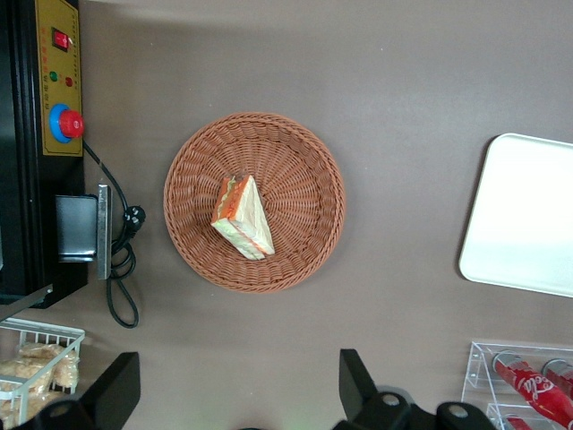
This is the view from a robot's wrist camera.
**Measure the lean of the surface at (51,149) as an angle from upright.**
1°

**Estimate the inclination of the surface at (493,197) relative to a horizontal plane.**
0°

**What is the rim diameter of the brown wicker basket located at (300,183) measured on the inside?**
27.3 cm

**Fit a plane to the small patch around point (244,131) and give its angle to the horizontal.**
55°

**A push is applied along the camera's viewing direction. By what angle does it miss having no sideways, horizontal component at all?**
8°

